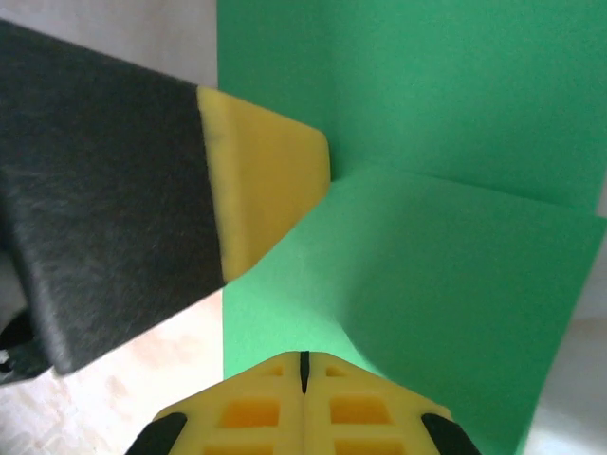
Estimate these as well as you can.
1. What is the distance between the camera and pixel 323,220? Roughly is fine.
approx. 0.10 metres
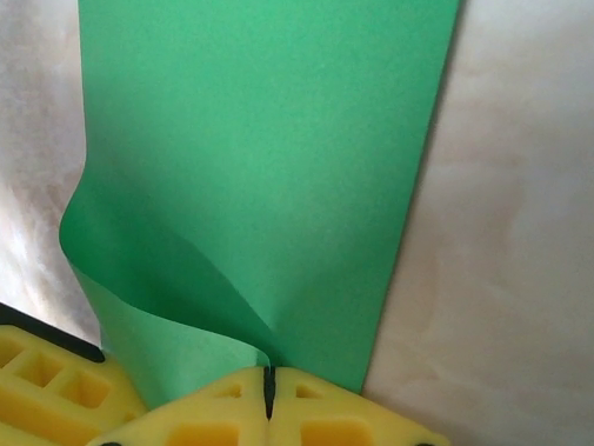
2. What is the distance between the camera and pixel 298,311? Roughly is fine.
approx. 0.09 metres
